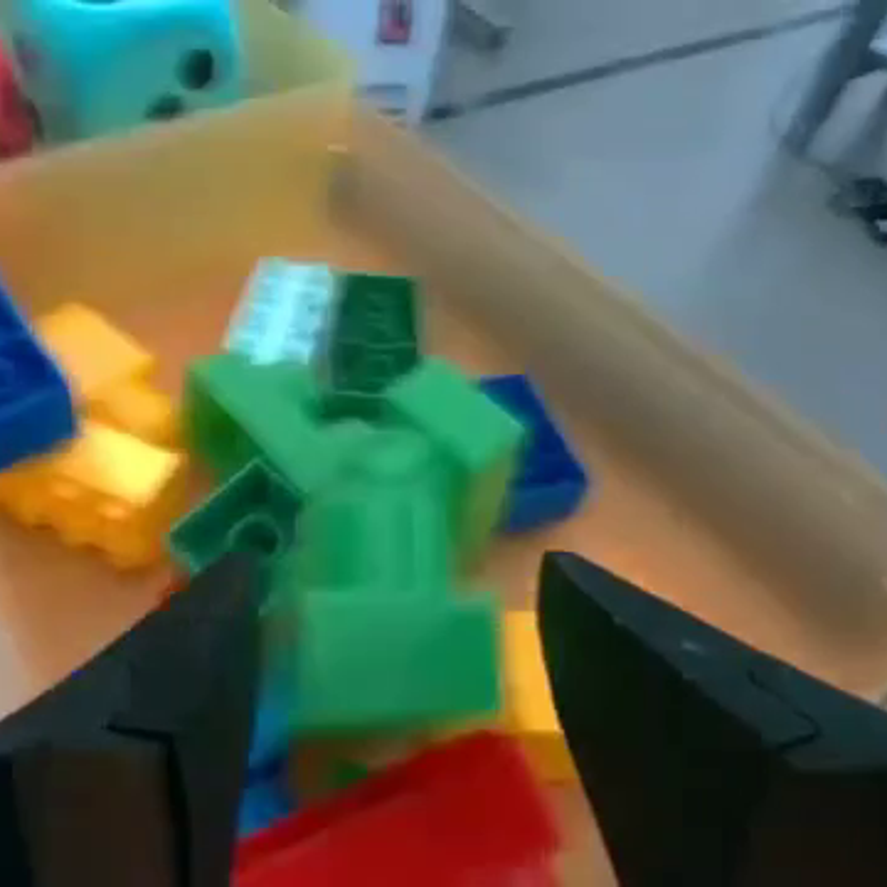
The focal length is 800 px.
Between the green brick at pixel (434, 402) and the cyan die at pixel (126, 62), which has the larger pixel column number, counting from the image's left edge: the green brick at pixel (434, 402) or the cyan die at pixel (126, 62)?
the green brick

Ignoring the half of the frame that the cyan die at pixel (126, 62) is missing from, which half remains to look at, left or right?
left

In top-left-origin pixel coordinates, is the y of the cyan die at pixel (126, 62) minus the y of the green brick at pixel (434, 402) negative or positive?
negative

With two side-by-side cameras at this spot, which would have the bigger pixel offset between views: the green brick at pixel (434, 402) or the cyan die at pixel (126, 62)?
the green brick

